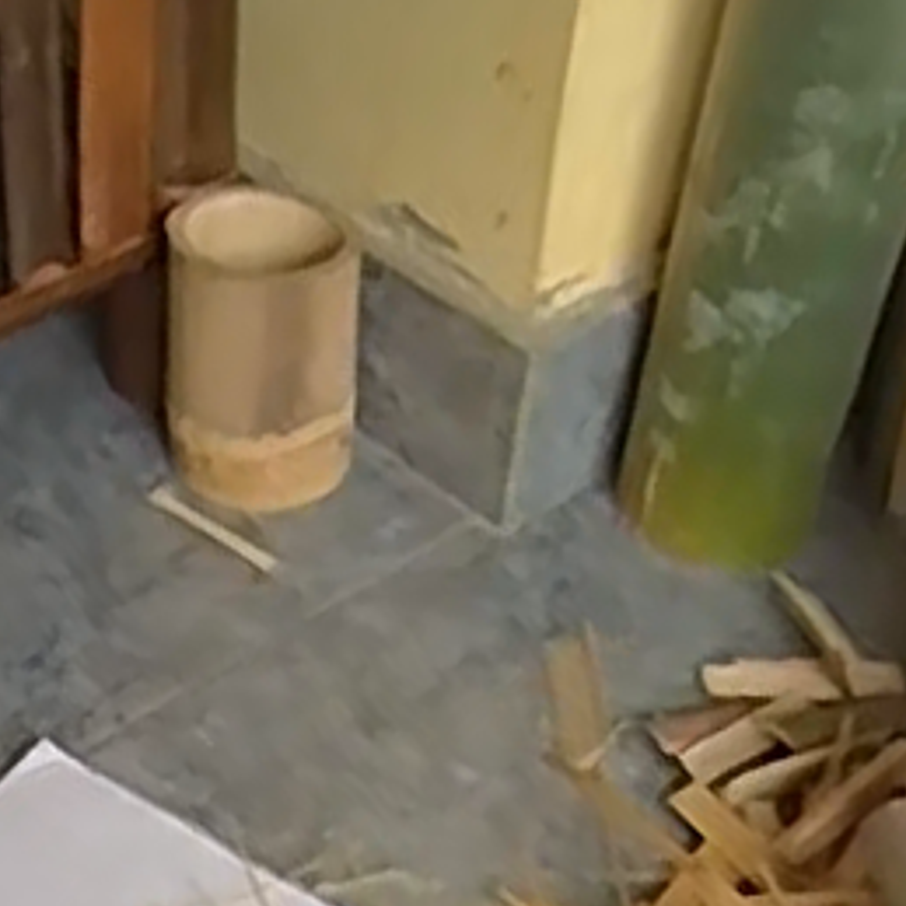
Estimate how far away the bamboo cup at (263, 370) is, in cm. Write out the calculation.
Opposite edges: (261, 186), (261, 517)
Actual span ~ 15.2 cm
Span in pixels = 517 - 186 = 331 px
Focal length ~ 2010 px
Distance = focal length * actual span / span in pixels = 2010 * 15.2 / 331 = 92.3 cm
